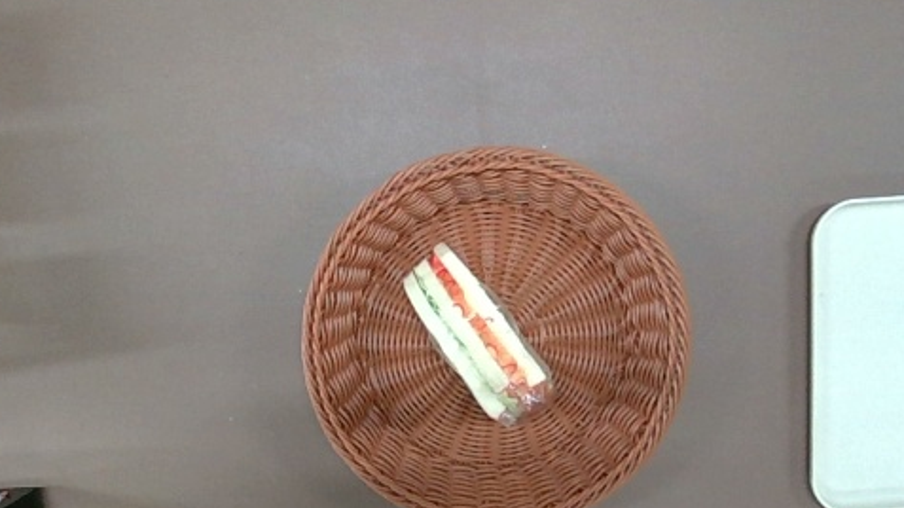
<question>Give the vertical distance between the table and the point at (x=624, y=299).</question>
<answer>about 1.8 centimetres</answer>
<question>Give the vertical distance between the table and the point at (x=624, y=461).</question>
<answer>about 5.0 centimetres</answer>
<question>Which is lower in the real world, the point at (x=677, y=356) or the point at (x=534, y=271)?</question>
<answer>the point at (x=534, y=271)</answer>
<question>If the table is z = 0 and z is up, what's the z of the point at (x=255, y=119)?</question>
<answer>about 0.0 centimetres</answer>
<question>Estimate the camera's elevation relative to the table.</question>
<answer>about 60.5 centimetres</answer>
